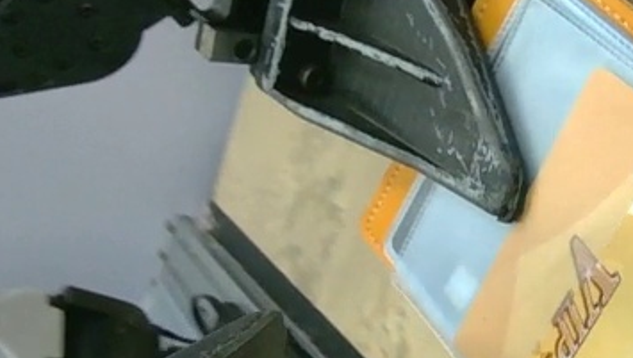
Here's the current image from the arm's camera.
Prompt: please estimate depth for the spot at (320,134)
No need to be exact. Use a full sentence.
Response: In this image, the depth of the spot at (320,134) is roughly 566 mm.

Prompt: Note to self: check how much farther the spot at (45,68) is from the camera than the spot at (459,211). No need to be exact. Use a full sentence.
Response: Seen from the camera, the spot at (45,68) lies further off than the spot at (459,211) by about 109 mm.

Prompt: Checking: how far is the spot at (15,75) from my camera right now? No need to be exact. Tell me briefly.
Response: The spot at (15,75) is at a depth of 306 mm.

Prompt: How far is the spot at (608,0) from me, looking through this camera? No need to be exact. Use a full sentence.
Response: The distance from the camera to the spot at (608,0) is 159 mm.

